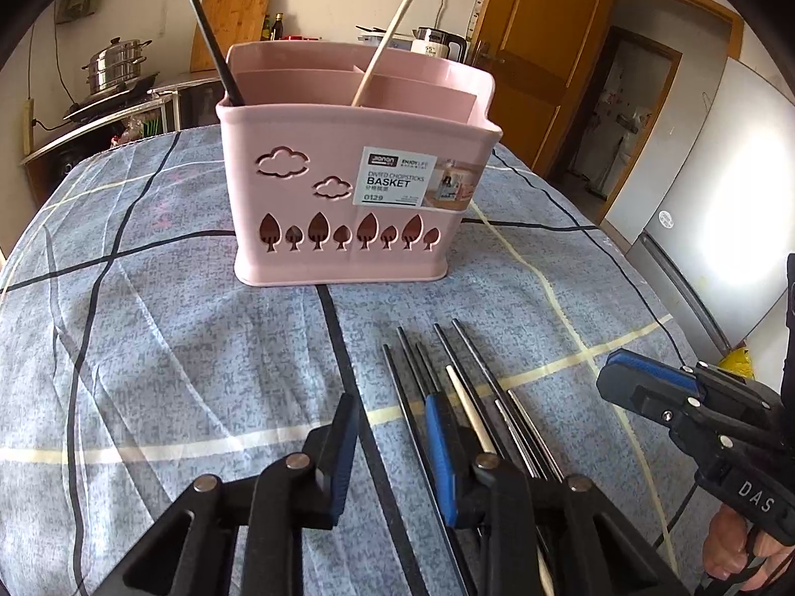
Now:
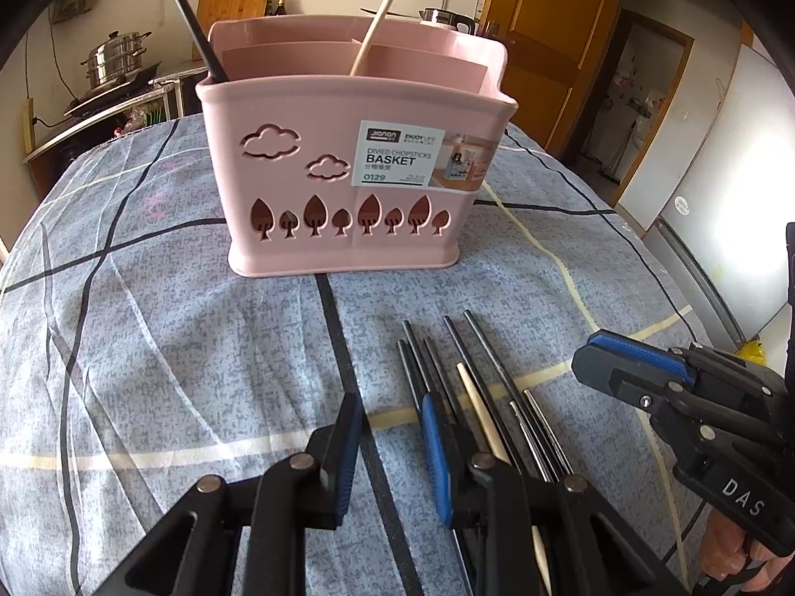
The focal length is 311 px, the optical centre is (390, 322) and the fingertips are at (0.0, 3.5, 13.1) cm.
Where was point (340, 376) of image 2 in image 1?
[341, 376]
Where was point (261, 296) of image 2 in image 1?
[267, 303]
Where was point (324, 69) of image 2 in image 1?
[331, 97]
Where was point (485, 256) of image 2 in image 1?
[471, 270]
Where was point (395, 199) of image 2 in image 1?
[391, 217]
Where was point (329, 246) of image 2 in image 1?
[330, 259]
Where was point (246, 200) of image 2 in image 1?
[256, 214]
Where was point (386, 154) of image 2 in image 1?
[385, 177]
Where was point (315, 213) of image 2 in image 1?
[318, 229]
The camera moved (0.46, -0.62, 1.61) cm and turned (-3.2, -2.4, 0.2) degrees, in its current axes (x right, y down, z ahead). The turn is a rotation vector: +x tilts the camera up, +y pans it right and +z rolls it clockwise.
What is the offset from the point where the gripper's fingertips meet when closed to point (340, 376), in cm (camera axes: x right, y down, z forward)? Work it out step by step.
Match in image 1: (341, 376)
Lens distortion: small
Corrected for the turn = (341, 376) rotated by (3.2, 2.4, -0.2) degrees = (355, 358)
Shift in y = 358 − 376 = -18 px
Pixels from centre = 358 − 322 = 36 px
Depth = (focal length × move down − pixels from centre × move ahead) ÷ shift = (311 × (-0.62) − 36 × 1.61) ÷ (-18) = (-192.82 − 57.96) ÷ (-18) = -250.78 ÷ (-18) = 13.9 cm
Right of the camera = (x − centre x) × depth ÷ focal length = (340 − 390) × 13.9 ÷ 311 = -2.2 cm
Down from the camera = (y − centre y) × depth ÷ focal length = (376 − 322) × 13.9 ÷ 311 = 2.4 cm
From the fingertips = (right, down, depth) − fingertips = (-2.2, 2.4, 13.9) − (0.0, 3.5, 13.1) = (-2.2, -1.1, 0.8) cm
Between the fingers? maybe
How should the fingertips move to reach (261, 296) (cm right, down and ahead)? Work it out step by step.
Match in image 1: (267, 303)
Lens distortion: small
Corrected for the turn = (267, 303) rotated by (3.2, 2.4, -0.2) degrees = (281, 286)
Shift in x = 281 − 261 = 20 px
Pixels from centre = 281 − 390 = -109 px
Depth = (focal length × move right − pixels from centre × move ahead) ÷ shift = (311 × 0.46 − (-109) × 1.61) ÷ 20 = (143.06 − (-175.49)) ÷ 20 = 318.55 ÷ 20 = 15.9 cm
Right of the camera ≈ -7.0 cm
Down from the camera ≈ -1.4 cm
From the fingertips = (right, down, depth) − fingertips = (-7.0, -1.4, 15.9) − (0.0, 3.5, 13.1) = (-7.0, -4.9, 2.8) cm
Between the fingers? no
